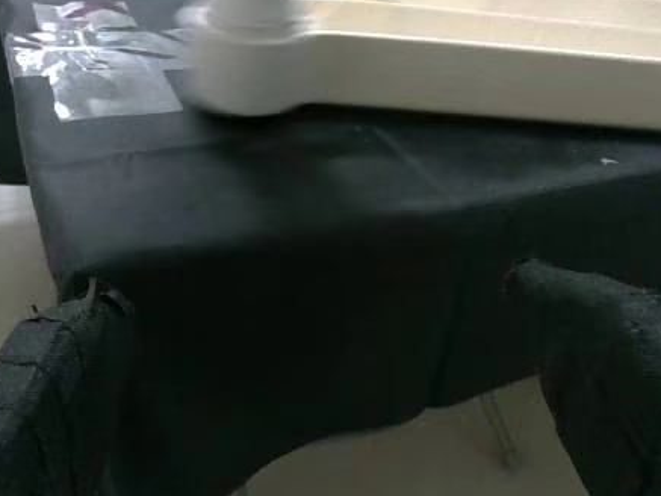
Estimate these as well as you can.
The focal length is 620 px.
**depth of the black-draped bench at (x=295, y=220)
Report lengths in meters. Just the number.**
0.218

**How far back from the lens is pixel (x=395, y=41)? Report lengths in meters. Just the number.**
0.258

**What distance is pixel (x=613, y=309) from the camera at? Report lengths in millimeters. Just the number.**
81

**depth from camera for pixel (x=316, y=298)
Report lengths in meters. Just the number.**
0.218

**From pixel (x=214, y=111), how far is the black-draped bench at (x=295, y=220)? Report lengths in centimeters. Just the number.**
7.8

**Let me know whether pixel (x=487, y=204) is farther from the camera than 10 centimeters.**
yes

